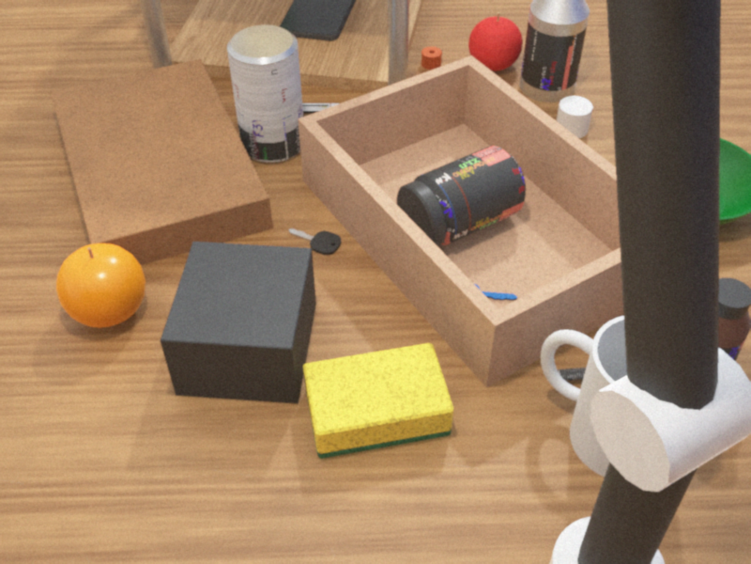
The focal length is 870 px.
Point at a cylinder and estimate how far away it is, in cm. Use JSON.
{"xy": [574, 115], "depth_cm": 89.1}
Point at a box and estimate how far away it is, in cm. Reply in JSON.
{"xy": [241, 322], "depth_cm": 65.0}
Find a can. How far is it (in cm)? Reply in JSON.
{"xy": [267, 91], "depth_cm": 82.1}
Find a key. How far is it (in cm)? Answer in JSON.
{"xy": [320, 241], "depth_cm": 80.4}
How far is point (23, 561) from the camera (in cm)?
59.4
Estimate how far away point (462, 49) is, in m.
1.03
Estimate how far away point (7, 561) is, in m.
0.59
